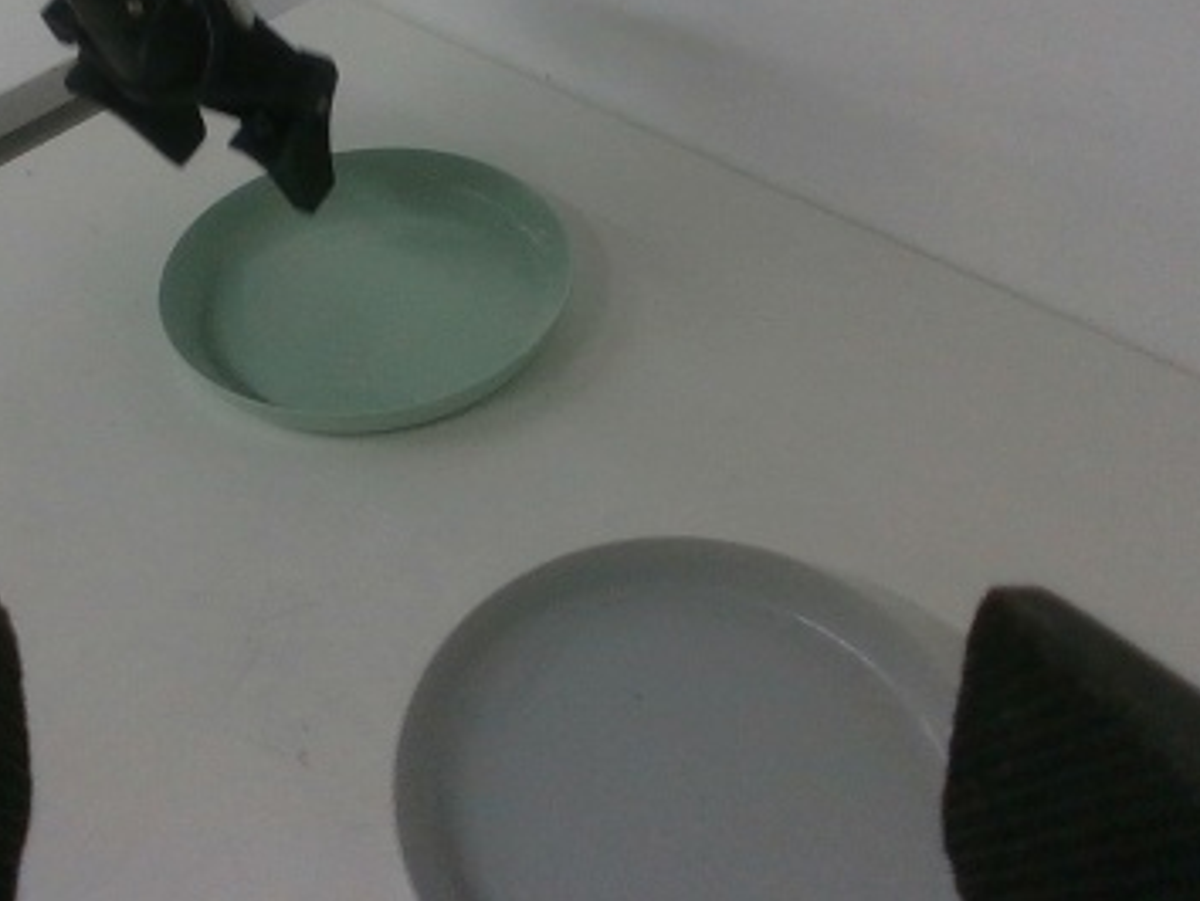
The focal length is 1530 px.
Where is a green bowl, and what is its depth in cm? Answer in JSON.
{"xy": [361, 296], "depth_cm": 67.6}
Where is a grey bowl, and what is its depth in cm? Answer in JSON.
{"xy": [679, 723], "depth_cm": 51.3}
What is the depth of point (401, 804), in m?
0.485
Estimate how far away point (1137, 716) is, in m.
0.094
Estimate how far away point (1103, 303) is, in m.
0.633
